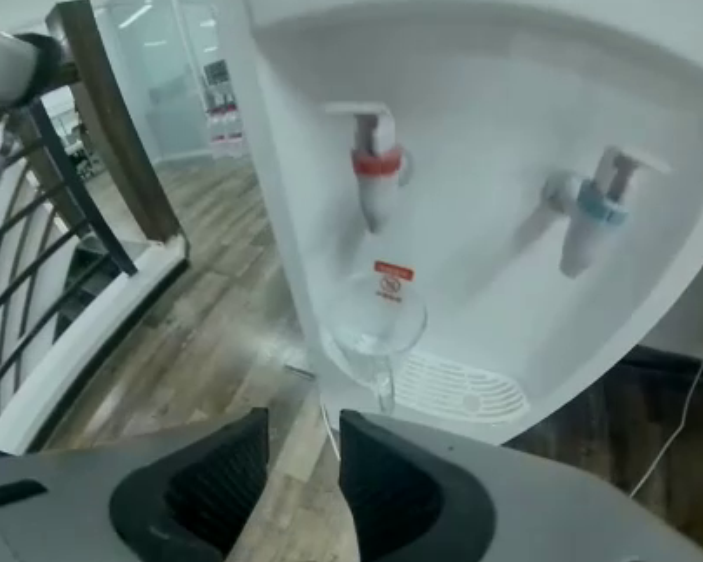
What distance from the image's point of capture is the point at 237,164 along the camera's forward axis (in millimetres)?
2226

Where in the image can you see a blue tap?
[594, 204]

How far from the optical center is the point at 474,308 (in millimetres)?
217

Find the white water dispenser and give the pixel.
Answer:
[489,46]

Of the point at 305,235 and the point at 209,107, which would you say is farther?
the point at 209,107

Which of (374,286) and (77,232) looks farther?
(77,232)

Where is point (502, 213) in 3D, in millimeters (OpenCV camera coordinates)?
(95, -42, 156)

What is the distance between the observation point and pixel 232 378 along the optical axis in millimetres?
730

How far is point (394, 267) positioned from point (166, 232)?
4.210ft

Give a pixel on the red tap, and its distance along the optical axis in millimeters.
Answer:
[374, 166], 120 millimeters

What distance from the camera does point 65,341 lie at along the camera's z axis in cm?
66.3

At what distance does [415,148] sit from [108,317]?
1.19 metres

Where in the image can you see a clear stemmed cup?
(378,324)

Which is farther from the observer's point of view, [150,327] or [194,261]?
[194,261]

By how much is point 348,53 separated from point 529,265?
169mm

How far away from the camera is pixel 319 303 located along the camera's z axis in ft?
0.90

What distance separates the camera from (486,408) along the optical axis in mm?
259

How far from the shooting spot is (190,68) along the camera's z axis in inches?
77.62

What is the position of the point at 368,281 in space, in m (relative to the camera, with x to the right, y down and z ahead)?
(0.015, 0.000, 0.243)

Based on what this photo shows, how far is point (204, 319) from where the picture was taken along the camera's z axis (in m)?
0.89

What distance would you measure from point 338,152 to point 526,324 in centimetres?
19.7
